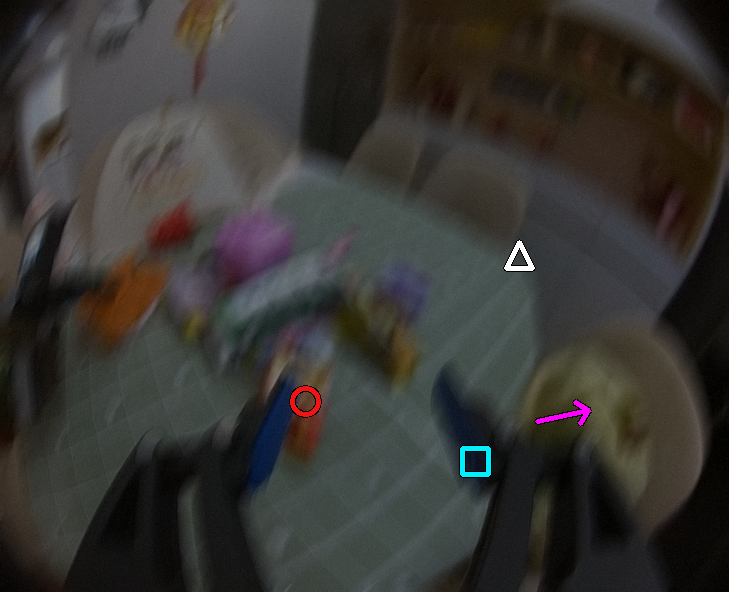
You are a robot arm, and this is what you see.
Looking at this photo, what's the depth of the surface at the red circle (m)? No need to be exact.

It's about 0.23 metres away.

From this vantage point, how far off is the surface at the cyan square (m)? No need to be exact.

Around 0.07 metres.

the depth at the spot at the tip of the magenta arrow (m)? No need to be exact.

It's 0.20 metres away.

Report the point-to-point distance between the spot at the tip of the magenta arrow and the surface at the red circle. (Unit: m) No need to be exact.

I'd say 0.28 metres.

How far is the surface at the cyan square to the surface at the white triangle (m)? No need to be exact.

Looks like 1.25 metres.

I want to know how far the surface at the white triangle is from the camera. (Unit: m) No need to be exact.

About 1.10 metres from the camera.

